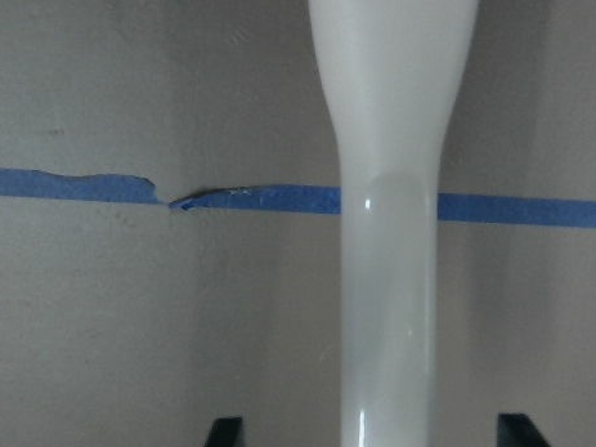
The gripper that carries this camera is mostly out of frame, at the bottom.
What's the left/right, up/down, in/out move that gets the jaws onto the white brush located at (393, 174), in millimetres?
8 to the right; 72 up; 21 forward
